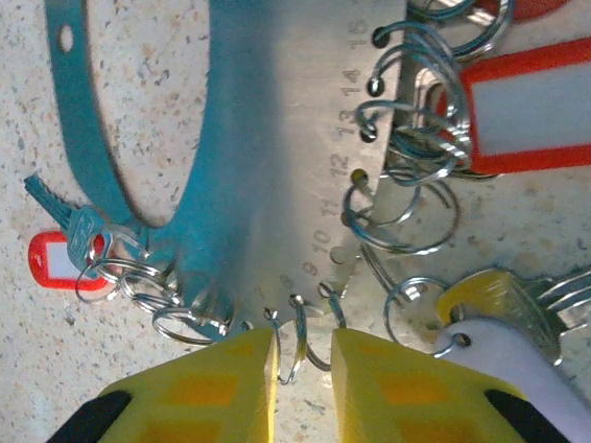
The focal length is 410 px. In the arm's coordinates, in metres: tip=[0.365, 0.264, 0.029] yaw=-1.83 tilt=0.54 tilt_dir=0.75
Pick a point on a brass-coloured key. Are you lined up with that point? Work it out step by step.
Brass-coloured key: pixel (539, 306)
Going straight down, the gripper lands at: (329, 321)
Error right in the picture ≈ 0.046 m
Error up in the picture ≈ 0.012 m
Picture right, in the arm's axes = (cos(yaw), sin(yaw)) = (cos(-1.83), sin(-1.83)) = (-0.256, -0.967)
Picture up, in the arm's axes = (-sin(yaw), cos(yaw)) = (0.967, -0.256)
Move = error right * picture right + error up * picture up = 0.046 * (-0.256, -0.967) + 0.012 * (0.967, -0.256) = (0.000, -0.048) m
Target = tip + move = (0.365, 0.264) + (0.000, -0.048) = (0.365, 0.216) m
Length of the move = sqrt(0.000^2 + (-0.048)^2) = 0.048 m
Lined up (within 0.02 m)? 0.048 >= 0.02, so no
